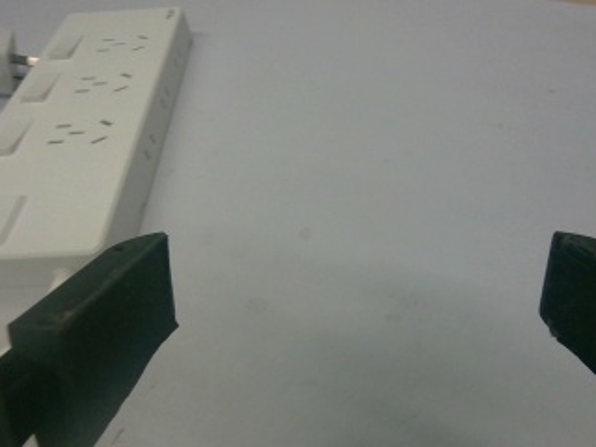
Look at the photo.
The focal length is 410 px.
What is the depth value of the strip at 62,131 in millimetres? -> ~224 millimeters
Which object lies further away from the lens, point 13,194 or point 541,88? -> point 541,88
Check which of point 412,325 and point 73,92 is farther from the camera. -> point 73,92
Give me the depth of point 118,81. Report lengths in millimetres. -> ~248 millimeters
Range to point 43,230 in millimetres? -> ~182 millimeters
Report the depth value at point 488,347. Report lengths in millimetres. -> ~160 millimeters
